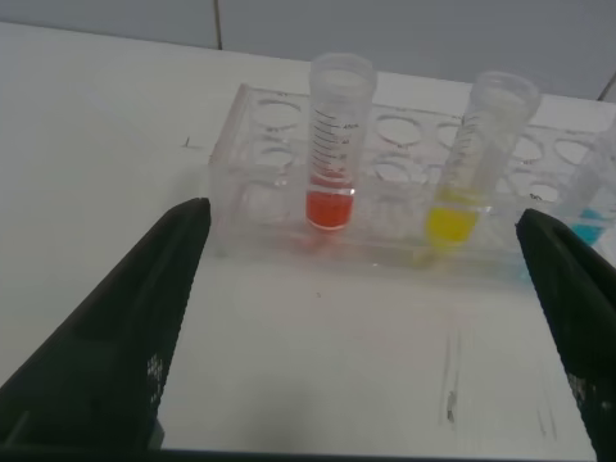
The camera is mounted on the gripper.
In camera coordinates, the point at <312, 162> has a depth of 22.5 centimetres.
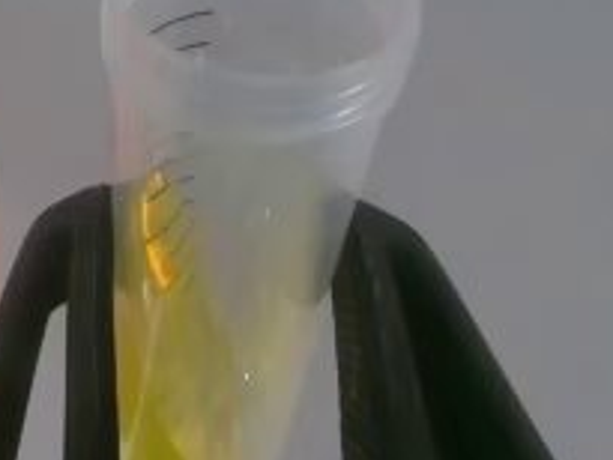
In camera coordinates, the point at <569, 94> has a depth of 31.2 centimetres.
